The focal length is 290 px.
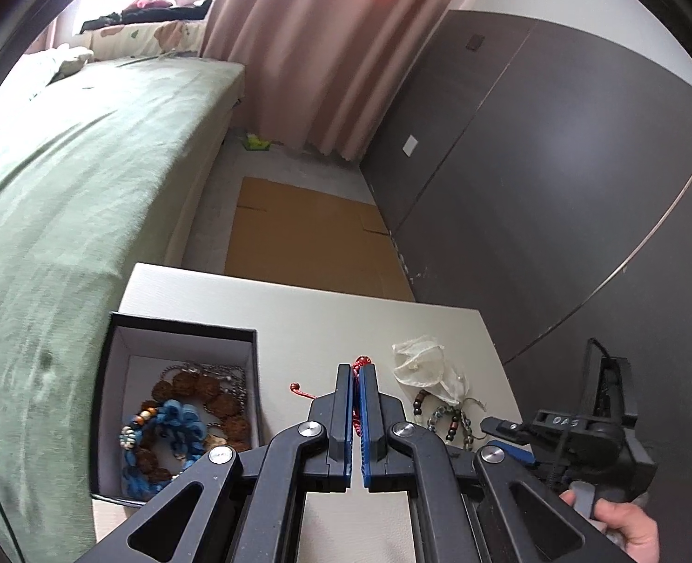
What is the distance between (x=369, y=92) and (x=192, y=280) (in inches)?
55.72

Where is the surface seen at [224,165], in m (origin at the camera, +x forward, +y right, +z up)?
(1.154, -0.558, 0.537)

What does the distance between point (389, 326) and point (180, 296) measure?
21.2cm

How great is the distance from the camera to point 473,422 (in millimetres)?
255

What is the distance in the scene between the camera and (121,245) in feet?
0.769

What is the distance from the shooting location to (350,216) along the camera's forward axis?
124.2 centimetres

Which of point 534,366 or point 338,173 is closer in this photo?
point 534,366

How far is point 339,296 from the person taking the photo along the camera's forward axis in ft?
0.991

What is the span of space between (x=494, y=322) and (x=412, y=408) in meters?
0.573

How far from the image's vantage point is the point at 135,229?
0.261 metres

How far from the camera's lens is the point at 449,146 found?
0.944 m

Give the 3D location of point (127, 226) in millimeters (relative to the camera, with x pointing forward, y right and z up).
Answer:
(253, -249, 67)

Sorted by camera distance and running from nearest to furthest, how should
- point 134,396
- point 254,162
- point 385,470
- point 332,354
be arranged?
point 385,470 < point 134,396 < point 332,354 < point 254,162

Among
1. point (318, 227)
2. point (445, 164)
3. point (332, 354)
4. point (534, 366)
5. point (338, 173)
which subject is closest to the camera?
point (332, 354)

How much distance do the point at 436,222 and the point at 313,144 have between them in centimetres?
86.7

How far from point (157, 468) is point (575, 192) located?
0.840 meters

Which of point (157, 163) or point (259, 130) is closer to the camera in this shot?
point (157, 163)

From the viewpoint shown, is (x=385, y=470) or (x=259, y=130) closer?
(x=385, y=470)

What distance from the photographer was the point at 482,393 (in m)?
0.285

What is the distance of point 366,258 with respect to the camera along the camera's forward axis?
1082 millimetres

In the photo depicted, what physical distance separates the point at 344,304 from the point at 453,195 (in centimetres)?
78.2

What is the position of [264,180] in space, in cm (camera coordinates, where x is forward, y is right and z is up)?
(118.3, -36.3, 45.1)

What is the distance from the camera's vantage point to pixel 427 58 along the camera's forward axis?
1076 mm
